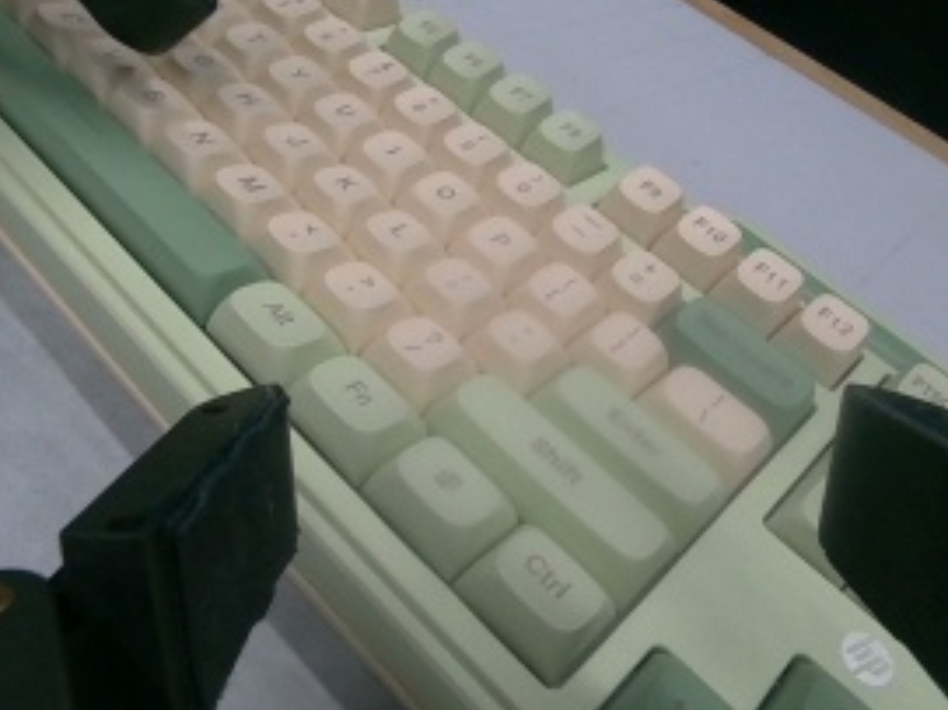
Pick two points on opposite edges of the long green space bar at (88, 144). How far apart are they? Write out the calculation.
Actual span ≈ 1.8 cm
Edge pixels: (56, 177), (113, 120)
Span in the image = sqrt((113 - 56)^2 + (177 - 120)^2) = 81 px
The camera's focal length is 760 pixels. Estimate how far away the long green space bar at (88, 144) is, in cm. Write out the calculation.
Depth = focal length * actual span / span in the image = 760 * 1.8 / 81 = 16.9 cm
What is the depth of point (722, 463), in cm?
15.2
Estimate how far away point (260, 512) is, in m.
0.084
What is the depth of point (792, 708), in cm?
12.2
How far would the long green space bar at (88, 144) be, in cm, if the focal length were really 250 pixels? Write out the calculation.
Depth = focal length * actual span / span in the image = 250 * 1.8 / 81 = 5.6 cm
